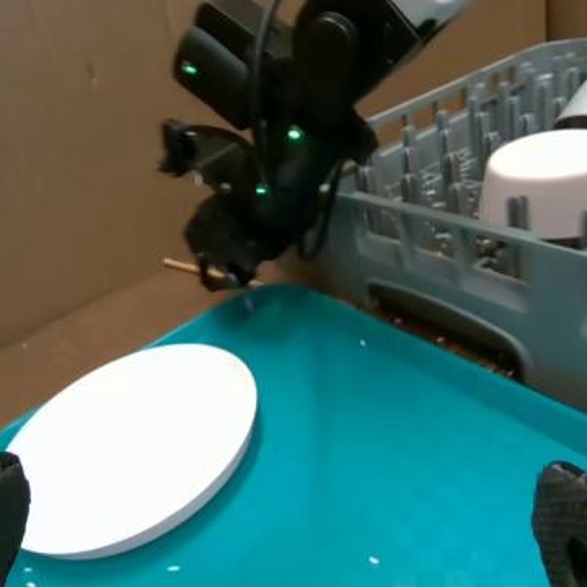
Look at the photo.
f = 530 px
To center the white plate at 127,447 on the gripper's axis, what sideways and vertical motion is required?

Left by 108 millimetres / down by 183 millimetres

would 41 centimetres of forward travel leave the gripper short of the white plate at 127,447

No

